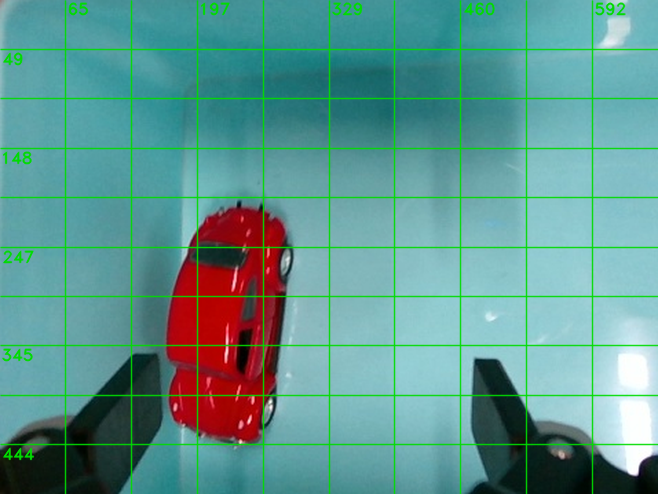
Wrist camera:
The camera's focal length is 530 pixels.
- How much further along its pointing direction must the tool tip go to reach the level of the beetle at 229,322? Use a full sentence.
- Measured along the approach axis, the fingertips are short of the beetle at 229,322 by 6.0 centimeters.
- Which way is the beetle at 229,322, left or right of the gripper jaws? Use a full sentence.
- The lateral correction needed for the beetle at 229,322 is to the left.
